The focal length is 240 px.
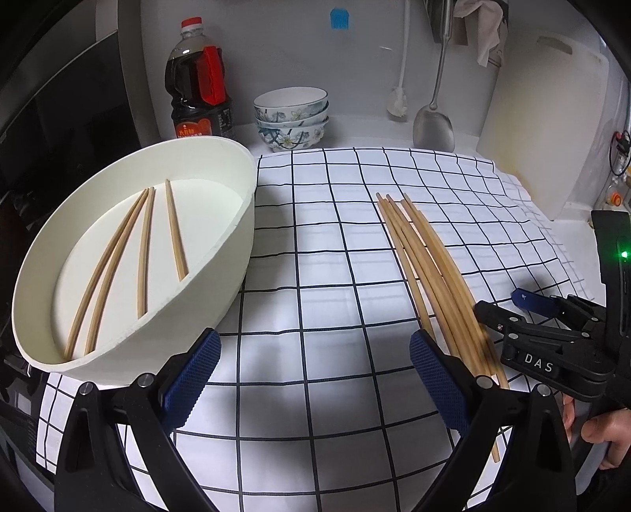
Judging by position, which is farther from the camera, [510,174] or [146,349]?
[510,174]

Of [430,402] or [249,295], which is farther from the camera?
[249,295]

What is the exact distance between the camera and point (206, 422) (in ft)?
0.403

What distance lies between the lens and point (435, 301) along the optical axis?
187 millimetres

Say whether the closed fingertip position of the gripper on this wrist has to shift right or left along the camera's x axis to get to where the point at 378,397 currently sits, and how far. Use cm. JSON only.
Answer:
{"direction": "right", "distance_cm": 4.2}

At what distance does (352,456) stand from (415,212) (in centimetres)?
25.5

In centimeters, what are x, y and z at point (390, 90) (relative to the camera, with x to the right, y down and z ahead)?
(14.4, -33.6, 36.5)

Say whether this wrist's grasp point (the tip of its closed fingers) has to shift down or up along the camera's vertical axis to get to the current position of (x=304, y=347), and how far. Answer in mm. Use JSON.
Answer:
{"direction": "down", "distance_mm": 25}

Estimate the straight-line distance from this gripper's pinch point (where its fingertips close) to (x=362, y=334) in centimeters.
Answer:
5.8

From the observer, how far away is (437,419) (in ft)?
0.415

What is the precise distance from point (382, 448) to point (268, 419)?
2.96 inches

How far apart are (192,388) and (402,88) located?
52.3 centimetres

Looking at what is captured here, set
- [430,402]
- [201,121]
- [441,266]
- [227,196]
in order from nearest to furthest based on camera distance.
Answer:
[430,402] < [441,266] < [227,196] < [201,121]

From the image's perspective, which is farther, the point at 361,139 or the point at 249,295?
the point at 361,139

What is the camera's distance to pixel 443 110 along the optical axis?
1.305 feet

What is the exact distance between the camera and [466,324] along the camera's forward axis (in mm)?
172

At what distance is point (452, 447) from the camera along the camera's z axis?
10.9 centimetres

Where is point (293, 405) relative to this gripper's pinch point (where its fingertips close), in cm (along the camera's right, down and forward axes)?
(-1.4, 5.7, 0.6)

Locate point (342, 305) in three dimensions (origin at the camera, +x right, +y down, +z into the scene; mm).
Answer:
(21, 33, 189)

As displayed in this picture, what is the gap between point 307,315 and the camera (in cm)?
18.2

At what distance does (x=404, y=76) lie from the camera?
338 mm

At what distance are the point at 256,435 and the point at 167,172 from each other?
313 mm

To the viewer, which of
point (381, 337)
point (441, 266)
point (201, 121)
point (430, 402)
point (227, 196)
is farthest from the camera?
point (201, 121)

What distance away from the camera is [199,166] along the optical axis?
10.09 inches

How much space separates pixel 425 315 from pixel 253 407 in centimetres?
14.8

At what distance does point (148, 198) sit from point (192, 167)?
69 millimetres

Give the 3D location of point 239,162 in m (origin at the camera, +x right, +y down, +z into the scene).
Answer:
(-0.072, -0.096, 0.208)
